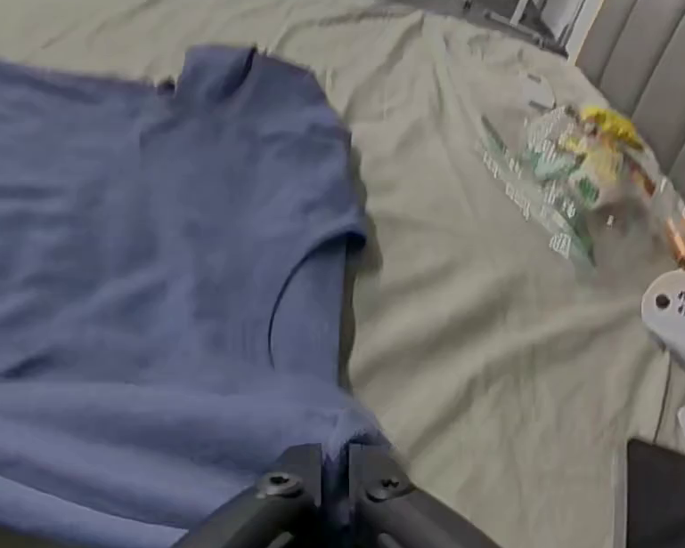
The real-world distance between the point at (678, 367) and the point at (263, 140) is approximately 0.421 m.
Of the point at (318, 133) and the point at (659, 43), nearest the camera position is the point at (318, 133).
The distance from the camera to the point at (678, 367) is 0.375 m.
